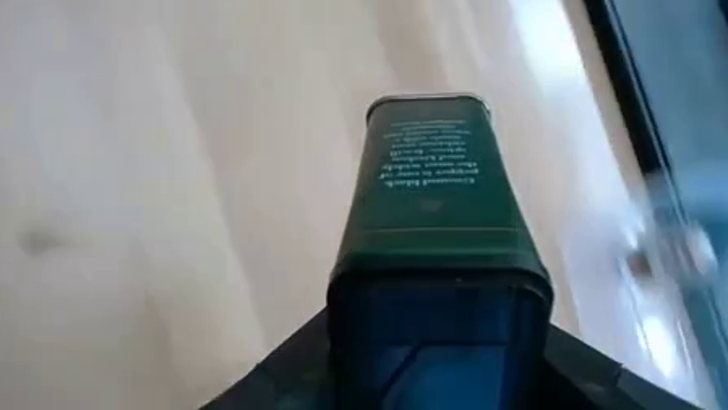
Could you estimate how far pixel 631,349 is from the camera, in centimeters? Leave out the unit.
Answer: 42.1
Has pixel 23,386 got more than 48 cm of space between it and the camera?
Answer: No
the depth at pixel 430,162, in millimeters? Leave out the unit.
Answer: 99
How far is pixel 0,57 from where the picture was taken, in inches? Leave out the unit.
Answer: 10.2
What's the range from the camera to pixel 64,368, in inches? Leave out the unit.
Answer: 9.5
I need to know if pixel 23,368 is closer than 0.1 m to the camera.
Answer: No
